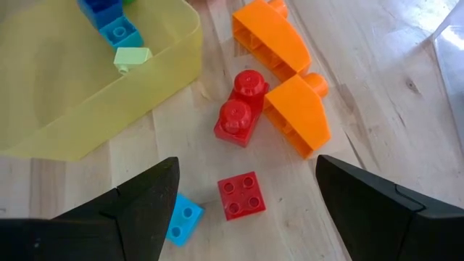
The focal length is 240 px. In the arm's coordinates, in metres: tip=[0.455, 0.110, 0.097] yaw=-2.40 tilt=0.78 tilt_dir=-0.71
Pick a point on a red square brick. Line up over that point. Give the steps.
Red square brick: pixel (241, 196)
Where the gripper would land: (257, 195)
Offset right in the picture ≈ -0.012 m
Offset up in the picture ≈ 0.000 m
Picture right, in the arm's axes = (cos(yaw), sin(yaw)) = (cos(-2.40), sin(-2.40)) = (-0.737, -0.675)
Picture up, in the arm's axes = (-sin(yaw), cos(yaw)) = (0.675, -0.737)
Move = offset right × picture right + offset up × picture up = -0.012 × (-0.737, -0.675) + 0.000 × (0.675, -0.737) = (0.009, 0.008) m
Target = tip + move = (0.455, 0.110) + (0.009, 0.008) = (0.464, 0.118) m
Length of the move = √(0.009² + 0.008²) = 0.012 m
Lined up to begin with (within 0.02 m)? 0.012 < 0.02, so yes
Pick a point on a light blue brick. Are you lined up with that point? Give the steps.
Light blue brick: pixel (185, 219)
Where the gripper would land: (257, 195)
Offset right in the picture ≈ -0.055 m
Offset up in the picture ≈ -0.017 m
Picture right, in the arm's axes = (cos(yaw), sin(yaw)) = (cos(-2.40), sin(-2.40)) = (-0.737, -0.675)
Picture up, in the arm's axes = (-sin(yaw), cos(yaw)) = (0.675, -0.737)
Move = offset right × picture right + offset up × picture up = -0.055 × (-0.737, -0.675) + (-0.017) × (0.675, -0.737) = (0.029, 0.050) m
Target = tip + move = (0.455, 0.110) + (0.029, 0.050) = (0.484, 0.160) m
Length of the move = √(0.029² + 0.050²) = 0.058 m
Lined up (within 0.02 m)? 0.058 ≥ 0.02, so no
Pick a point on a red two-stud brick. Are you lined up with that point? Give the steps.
Red two-stud brick: pixel (238, 111)
Where the gripper would land: (257, 195)
Offset right in the picture ≈ -0.011 m
Offset up in the picture ≈ 0.065 m
Picture right, in the arm's axes = (cos(yaw), sin(yaw)) = (cos(-2.40), sin(-2.40)) = (-0.737, -0.675)
Picture up, in the arm's axes = (-sin(yaw), cos(yaw)) = (0.675, -0.737)
Move = offset right × picture right + offset up × picture up = -0.011 × (-0.737, -0.675) + 0.065 × (0.675, -0.737) = (0.052, -0.040) m
Target = tip + move = (0.455, 0.110) + (0.052, -0.040) = (0.507, 0.070) m
Length of the move = √(0.052² + (-0.040)²) = 0.066 m
Lined up (within 0.02 m)? 0.066 ≥ 0.02, so no
